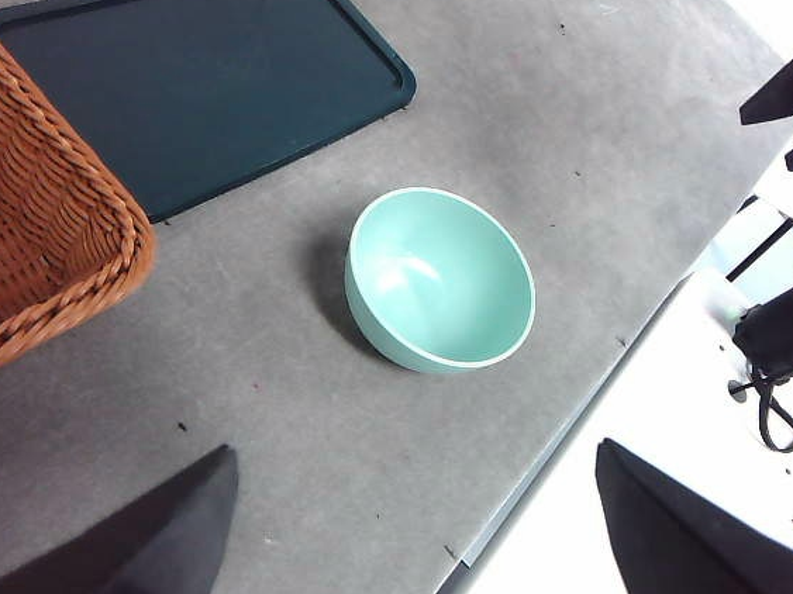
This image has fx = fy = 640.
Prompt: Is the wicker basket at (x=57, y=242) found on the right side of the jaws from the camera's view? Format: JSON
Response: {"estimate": false}

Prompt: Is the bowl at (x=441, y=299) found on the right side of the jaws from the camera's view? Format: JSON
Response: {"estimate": true}

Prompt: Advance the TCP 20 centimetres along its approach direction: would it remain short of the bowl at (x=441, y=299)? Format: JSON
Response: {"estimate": true}

